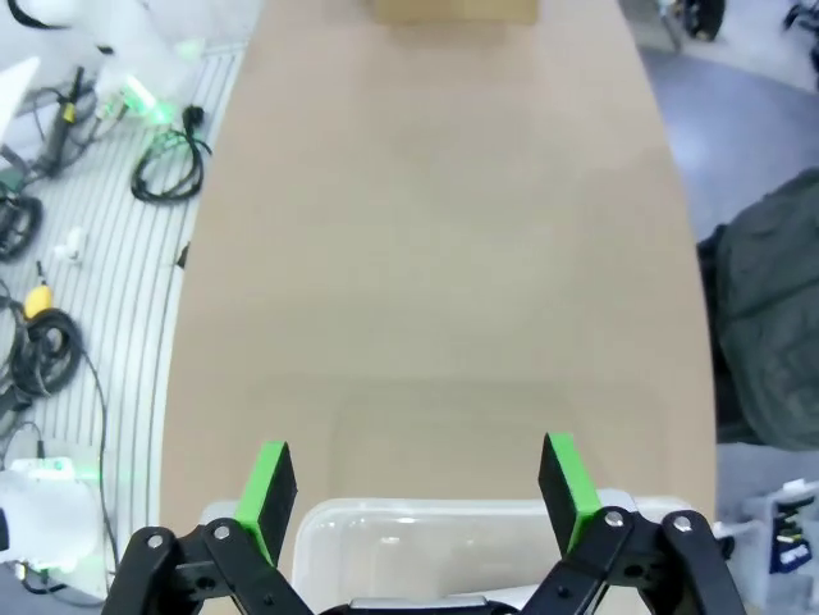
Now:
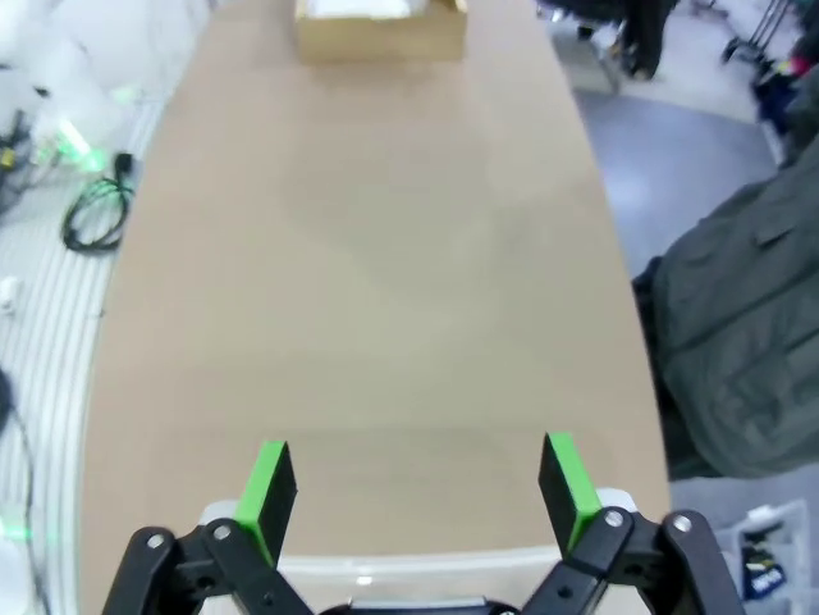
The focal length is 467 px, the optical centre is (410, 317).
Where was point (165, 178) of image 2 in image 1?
[243, 133]
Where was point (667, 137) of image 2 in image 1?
[728, 100]
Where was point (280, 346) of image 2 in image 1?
[364, 297]
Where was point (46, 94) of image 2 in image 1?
[110, 52]
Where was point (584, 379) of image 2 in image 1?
[647, 342]
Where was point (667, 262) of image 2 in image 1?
[731, 232]
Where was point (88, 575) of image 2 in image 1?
[166, 517]
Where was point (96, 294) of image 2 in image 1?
[169, 243]
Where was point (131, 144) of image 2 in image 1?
[199, 96]
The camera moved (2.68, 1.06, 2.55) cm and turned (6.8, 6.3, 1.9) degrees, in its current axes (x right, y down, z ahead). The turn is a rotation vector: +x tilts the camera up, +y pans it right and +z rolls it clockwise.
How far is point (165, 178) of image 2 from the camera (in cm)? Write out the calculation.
Match in image 1: (243, 133)
Lens distortion: too large to triangulate
Depth by eye ≈ 52.5 cm
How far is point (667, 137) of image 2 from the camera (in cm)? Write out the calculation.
Match in image 1: (728, 100)
Lens distortion: too large to triangulate
Depth by eye ≈ 184.4 cm
